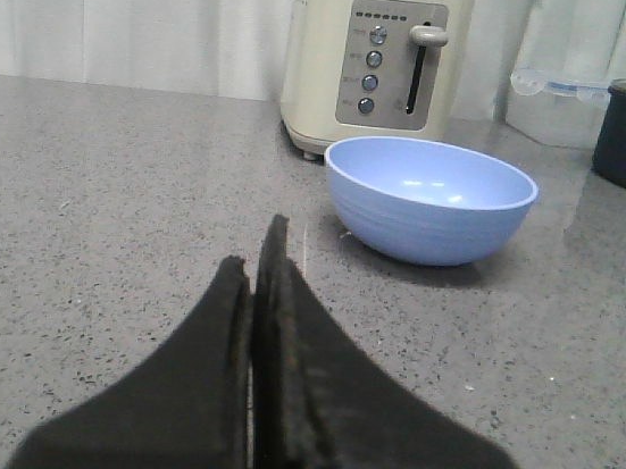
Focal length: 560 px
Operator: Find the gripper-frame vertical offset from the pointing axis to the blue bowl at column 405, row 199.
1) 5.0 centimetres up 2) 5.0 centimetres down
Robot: 2
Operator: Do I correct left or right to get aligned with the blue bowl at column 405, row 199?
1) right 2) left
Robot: 1
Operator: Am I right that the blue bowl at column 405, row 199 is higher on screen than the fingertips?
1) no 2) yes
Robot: 2
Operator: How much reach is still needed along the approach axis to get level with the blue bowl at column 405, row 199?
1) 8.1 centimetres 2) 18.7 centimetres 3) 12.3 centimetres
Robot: 2
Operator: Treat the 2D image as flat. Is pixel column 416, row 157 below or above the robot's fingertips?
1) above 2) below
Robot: 1
